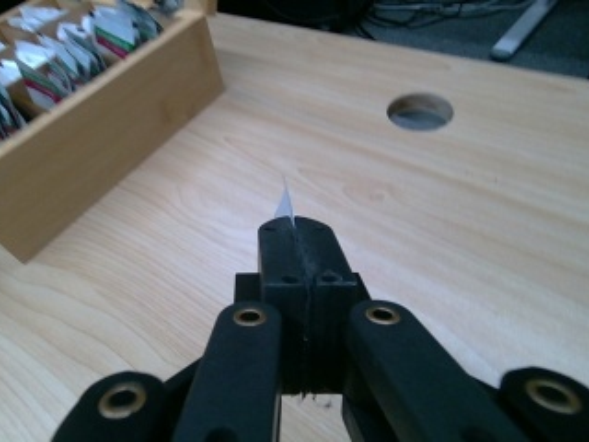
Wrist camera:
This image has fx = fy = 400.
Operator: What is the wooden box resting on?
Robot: A light wooden tabletop
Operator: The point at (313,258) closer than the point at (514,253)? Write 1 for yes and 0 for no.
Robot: 1
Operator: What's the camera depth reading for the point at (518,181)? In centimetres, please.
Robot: 27.4 centimeters
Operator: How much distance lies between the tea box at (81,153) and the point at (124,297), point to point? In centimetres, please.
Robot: 11.1 centimeters
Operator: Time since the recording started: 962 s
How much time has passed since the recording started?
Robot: 962 seconds
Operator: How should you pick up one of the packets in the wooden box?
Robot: Pinch its top edge gently and lift it straight up so it doesn't tear.
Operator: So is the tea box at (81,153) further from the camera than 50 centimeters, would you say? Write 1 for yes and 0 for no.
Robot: 0
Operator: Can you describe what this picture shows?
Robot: A black gripper with its jaws closed on a small pale piece of something is over a light wooden table, with a wooden box full of packets at the upper left and a round hole in the tabletop.
